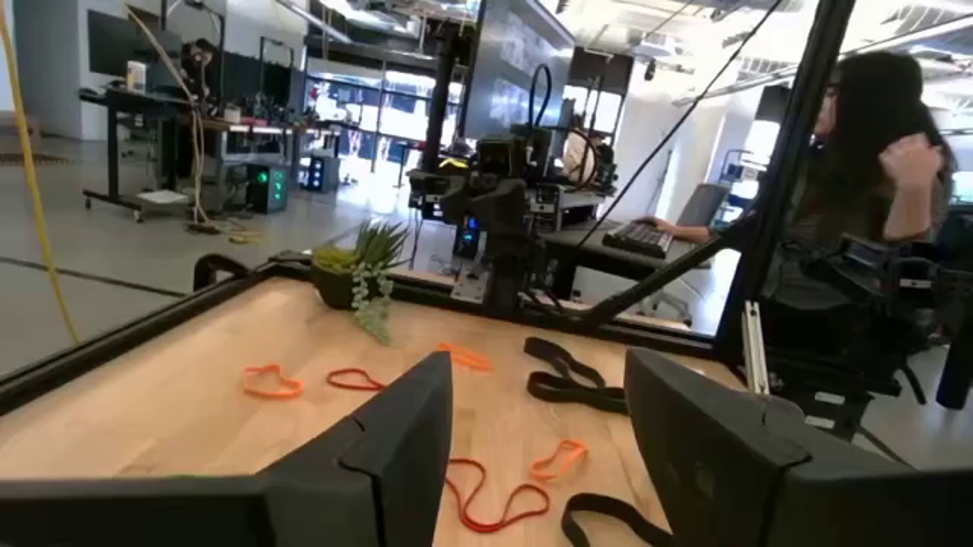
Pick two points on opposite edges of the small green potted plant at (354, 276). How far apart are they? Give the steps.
True span ≈ 10.7 cm
Edge pixels: (312, 268), (391, 283)
Span in the image = √((391 - 312)² + (283 - 268)²) = 80 px
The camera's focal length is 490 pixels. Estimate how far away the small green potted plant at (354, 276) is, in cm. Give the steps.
Distance from the camera = focal length · true span / span in the image = 490 · 10.7 / 80 = 65.5 cm
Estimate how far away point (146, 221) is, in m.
3.773
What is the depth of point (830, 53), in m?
0.637
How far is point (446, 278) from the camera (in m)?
0.879
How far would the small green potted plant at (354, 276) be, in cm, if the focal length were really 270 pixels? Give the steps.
Distance from the camera = focal length · true span / span in the image = 270 · 10.7 / 80 = 36.1 cm
